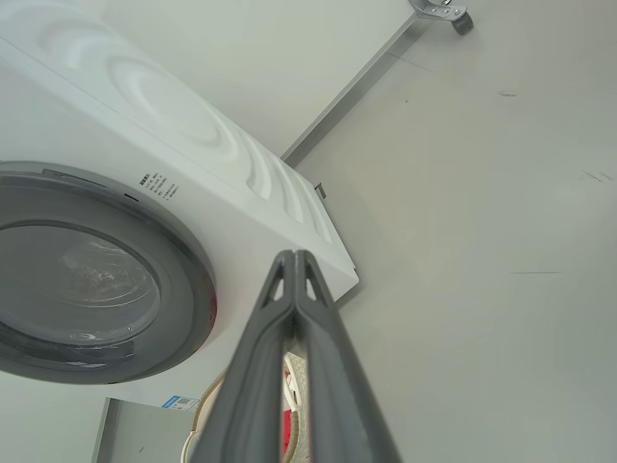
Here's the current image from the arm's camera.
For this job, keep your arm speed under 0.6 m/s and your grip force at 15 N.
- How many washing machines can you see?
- Just one
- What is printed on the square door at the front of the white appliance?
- The door on the front of the white appliance is round, not square.
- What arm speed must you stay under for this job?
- I must keep my arm speed under 0.6 m/s.
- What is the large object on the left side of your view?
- A white washing machine
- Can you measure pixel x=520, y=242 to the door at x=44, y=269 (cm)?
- 78.2 centimetres
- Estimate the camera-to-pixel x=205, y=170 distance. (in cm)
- 51.8 centimetres
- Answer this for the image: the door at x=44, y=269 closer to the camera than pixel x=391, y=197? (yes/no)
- Yes
